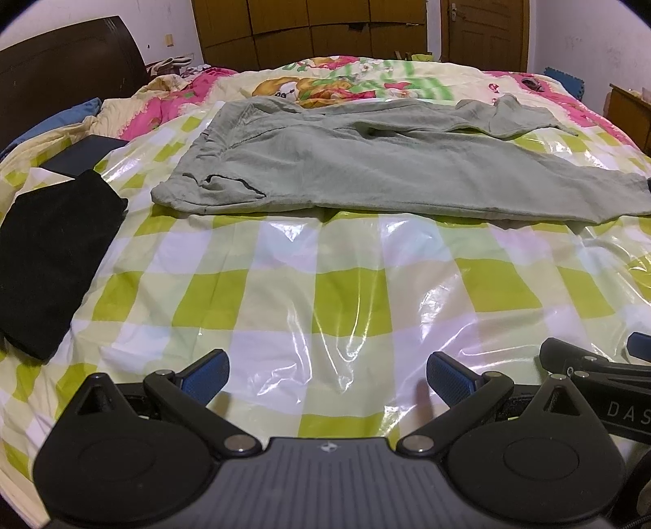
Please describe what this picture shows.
The picture shows a pair of grey-green trousers laid out on a shiny checked plastic sheet covering a bed, with folded dark cloths to the left and black gripper parts in the foreground.
Tell me the distance between the camera and the grey-green pants @ (366, 171). Measure in mm. Return JSON.
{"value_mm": 297}
Say which is more distant from the camera: the spot at (220, 380) or the checked plastic sheet @ (349, 293). Return JSON.
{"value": "checked plastic sheet @ (349, 293)"}
need distance the checked plastic sheet @ (349, 293) to the grey-green pants @ (366, 171)
Measure in mm. Return JSON.
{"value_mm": 149}
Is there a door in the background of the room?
Yes, there is.
In terms of depth, which comes first from the camera: the spot at (226, 266) or the spot at (439, 72)? Return JSON.
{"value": "spot at (226, 266)"}
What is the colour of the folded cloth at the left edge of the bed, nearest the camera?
The folded cloth is black.
